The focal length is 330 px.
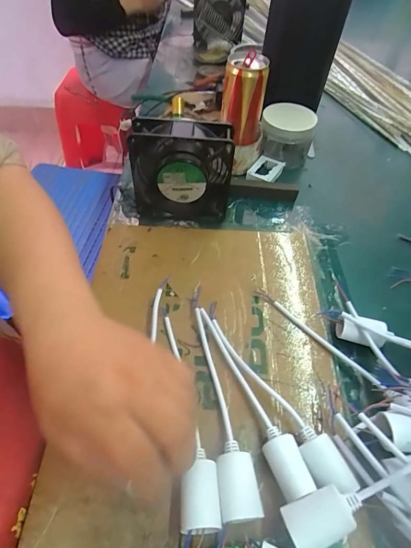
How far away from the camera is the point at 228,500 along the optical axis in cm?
24.6

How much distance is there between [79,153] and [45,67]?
41.6 cm

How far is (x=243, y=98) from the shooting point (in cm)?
45.7

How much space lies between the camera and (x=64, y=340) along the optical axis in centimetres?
22.4

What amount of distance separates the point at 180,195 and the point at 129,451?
307mm

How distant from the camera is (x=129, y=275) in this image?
392 millimetres

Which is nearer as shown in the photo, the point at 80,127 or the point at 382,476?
the point at 382,476

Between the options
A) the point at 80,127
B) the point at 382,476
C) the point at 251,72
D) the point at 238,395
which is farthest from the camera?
the point at 80,127

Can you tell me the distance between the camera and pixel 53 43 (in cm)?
144.8

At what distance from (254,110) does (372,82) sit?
0.434 m

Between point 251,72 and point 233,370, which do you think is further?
point 251,72

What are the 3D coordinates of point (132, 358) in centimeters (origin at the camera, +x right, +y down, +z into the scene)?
(-4.8, 5.5, 21.7)

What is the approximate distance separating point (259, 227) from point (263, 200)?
5.3cm

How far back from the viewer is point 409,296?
389 millimetres

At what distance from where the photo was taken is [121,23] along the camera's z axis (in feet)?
3.364

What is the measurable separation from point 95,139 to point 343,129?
113.5 centimetres

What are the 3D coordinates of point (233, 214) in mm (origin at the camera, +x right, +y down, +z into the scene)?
(40, -84, 472)

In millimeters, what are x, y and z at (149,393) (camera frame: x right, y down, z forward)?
(-34, 74, 206)

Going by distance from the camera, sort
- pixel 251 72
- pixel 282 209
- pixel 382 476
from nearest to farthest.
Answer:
pixel 382 476 → pixel 251 72 → pixel 282 209

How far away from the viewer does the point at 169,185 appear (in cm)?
41.4

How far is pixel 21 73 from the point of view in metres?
1.579

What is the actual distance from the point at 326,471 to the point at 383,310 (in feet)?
0.651

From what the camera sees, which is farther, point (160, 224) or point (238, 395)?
point (160, 224)
